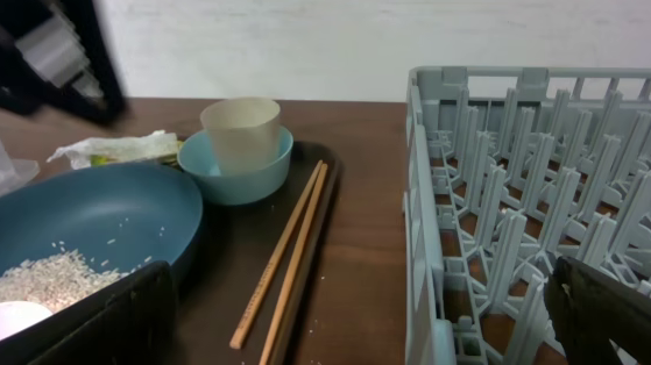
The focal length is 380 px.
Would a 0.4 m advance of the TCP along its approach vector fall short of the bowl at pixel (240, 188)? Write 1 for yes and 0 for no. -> 0
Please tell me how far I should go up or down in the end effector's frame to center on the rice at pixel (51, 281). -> down by 0.145 m
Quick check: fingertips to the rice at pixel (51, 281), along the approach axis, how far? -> approximately 0.155 m
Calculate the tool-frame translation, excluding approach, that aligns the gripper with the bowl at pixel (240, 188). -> left by 0.113 m, then down by 0.112 m
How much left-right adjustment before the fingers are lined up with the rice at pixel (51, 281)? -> left by 0.243 m
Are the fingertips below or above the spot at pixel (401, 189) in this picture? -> below
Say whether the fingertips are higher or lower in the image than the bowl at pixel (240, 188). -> lower
